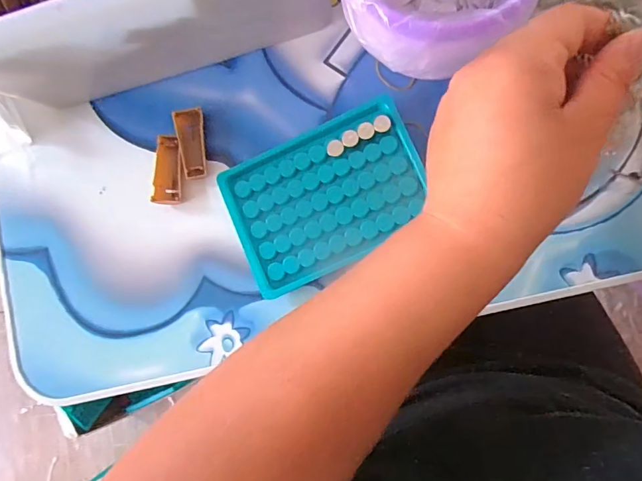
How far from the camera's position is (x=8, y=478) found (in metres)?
0.876

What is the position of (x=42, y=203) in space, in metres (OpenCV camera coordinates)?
(-0.212, -0.028, 0.342)

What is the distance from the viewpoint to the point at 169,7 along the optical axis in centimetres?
26.3

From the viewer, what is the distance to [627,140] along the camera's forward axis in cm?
27.2

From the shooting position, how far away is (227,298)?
30.9cm

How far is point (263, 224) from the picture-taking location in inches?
11.87

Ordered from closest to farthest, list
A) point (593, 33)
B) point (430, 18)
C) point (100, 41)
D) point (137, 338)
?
point (593, 33), point (430, 18), point (100, 41), point (137, 338)

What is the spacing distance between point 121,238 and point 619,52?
323 millimetres

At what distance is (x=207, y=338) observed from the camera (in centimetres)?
31.2

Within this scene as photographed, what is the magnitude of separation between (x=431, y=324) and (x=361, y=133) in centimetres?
14.8

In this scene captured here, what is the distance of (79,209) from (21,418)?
0.784 m

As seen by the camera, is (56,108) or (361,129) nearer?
(361,129)

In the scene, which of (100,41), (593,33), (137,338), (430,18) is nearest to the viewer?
(593,33)

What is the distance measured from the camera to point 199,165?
1.044 feet

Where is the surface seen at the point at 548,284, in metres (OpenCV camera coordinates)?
(0.145, 0.028, 0.272)

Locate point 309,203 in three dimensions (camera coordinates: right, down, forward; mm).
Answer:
(-8, -25, 297)

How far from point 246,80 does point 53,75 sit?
131 mm

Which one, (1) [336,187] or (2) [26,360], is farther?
(2) [26,360]

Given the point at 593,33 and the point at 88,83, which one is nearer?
the point at 593,33

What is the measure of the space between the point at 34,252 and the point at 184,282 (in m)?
0.124

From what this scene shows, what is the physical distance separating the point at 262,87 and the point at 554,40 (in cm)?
20.5

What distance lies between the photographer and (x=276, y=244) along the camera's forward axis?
0.981 ft

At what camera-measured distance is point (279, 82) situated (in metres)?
0.319
